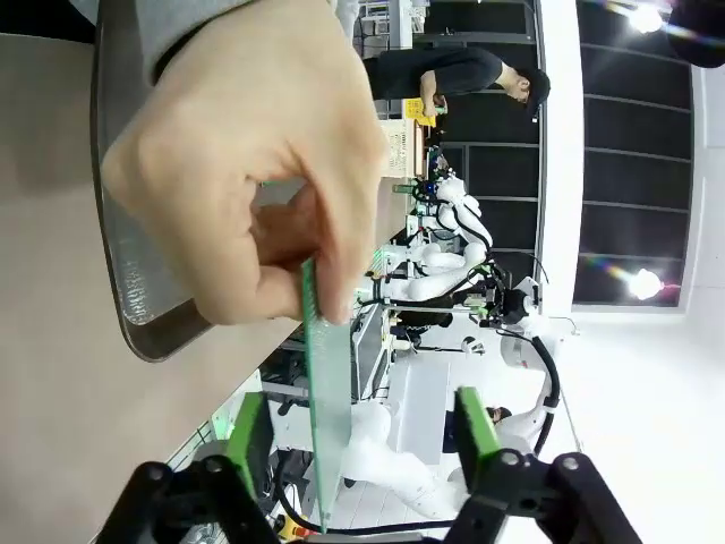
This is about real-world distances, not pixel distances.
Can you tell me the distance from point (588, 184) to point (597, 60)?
151.4cm

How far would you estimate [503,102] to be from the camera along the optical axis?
4282 mm

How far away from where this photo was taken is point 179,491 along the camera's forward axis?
0.284 feet

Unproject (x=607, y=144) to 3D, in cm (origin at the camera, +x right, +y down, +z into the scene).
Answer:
(287.3, -155.6, 404.9)

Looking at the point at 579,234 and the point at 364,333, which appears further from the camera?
the point at 579,234

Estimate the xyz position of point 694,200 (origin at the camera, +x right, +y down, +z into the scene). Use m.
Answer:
(4.138, -0.957, 3.844)

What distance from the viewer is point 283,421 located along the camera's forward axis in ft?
3.074

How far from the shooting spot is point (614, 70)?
12.206 ft

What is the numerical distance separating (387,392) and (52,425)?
2018 mm

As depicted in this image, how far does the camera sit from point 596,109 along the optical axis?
12.967 feet

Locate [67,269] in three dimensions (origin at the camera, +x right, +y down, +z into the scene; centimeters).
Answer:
(-33.2, -0.8, 37.4)

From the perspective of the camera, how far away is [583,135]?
4097 millimetres

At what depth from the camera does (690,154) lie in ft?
12.234

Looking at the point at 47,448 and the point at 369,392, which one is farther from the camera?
the point at 369,392

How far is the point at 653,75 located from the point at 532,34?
5.202 feet

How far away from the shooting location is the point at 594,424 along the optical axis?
10.339 feet

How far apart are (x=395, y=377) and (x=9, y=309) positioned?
2144mm

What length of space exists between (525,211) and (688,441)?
3192 millimetres

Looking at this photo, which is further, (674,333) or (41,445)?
(674,333)

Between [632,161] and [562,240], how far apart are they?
1349mm

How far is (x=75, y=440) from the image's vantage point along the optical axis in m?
0.373

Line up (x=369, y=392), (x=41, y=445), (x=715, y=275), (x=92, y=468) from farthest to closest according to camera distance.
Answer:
(x=715, y=275) → (x=369, y=392) → (x=92, y=468) → (x=41, y=445)

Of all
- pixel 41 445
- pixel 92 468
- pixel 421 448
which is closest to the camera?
pixel 41 445
